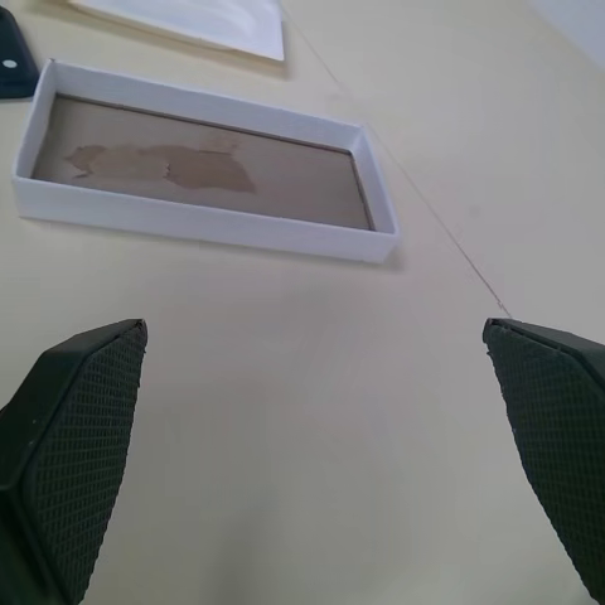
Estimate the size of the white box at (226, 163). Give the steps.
Physical span ≈ 17.5 cm
Edge pixels: (25, 136), (383, 184)
Span in pixels = sqrt((383 - 25)^2 + (184 - 136)^2) = 361 px
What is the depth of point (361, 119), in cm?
33.1
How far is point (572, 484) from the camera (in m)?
0.072
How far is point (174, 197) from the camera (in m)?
0.236
